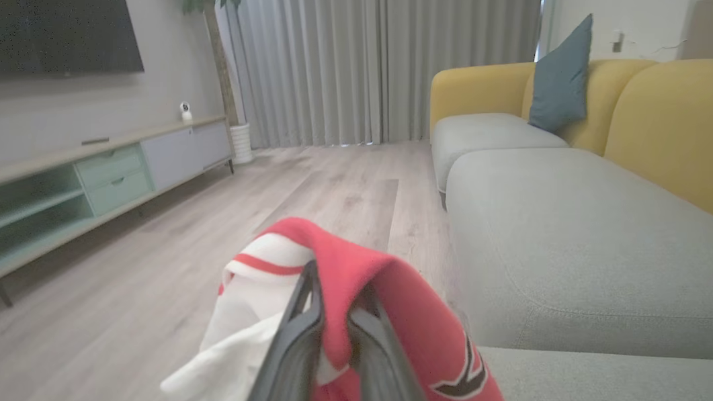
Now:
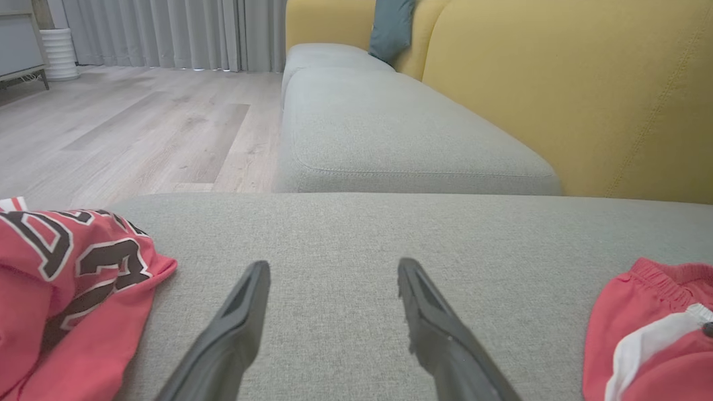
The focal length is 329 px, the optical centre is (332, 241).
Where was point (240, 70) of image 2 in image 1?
[382, 142]
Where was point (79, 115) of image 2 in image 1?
[260, 198]
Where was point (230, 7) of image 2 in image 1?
[376, 89]
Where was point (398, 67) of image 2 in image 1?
[569, 139]
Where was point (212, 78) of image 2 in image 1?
[358, 153]
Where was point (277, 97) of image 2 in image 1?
[425, 169]
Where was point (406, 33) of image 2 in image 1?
[581, 105]
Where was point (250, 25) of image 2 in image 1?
[392, 101]
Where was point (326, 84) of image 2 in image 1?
[508, 180]
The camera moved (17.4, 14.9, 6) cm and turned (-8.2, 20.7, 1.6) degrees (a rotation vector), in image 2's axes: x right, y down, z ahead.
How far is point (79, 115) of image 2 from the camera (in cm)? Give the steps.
Match in image 1: (260, 198)
Lens distortion: too large to triangulate
Depth ≈ 180.8 cm
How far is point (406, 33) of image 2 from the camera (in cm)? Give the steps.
Match in image 1: (581, 105)
Lens distortion: too large to triangulate
Depth ≈ 157.9 cm
